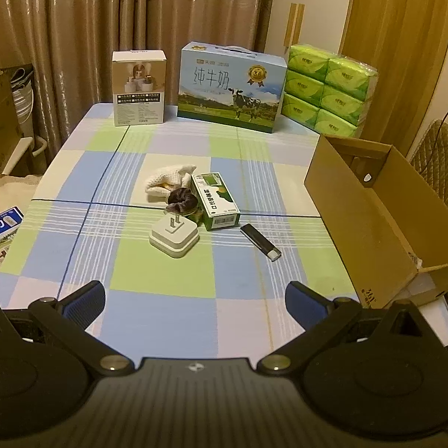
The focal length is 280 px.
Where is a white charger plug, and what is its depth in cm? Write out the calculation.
Position in the image: (174, 236)
Endpoints: (155, 222), (193, 246)
Apparent size = √((193 - 155)² + (246 - 222)²) = 45 px
Actual size ≈ 6.9 cm
Depth = focal length × actual size / apparent size = 280 × 6.9 / 45 = 42.9 cm
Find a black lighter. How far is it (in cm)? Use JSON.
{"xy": [260, 243], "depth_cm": 43.7}
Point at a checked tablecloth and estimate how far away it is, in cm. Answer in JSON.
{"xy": [166, 278], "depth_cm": 38.4}
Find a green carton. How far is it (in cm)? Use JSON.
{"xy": [216, 200], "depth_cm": 46.3}
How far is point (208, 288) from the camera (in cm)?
37.6
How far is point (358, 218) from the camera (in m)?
0.380
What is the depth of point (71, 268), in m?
0.375
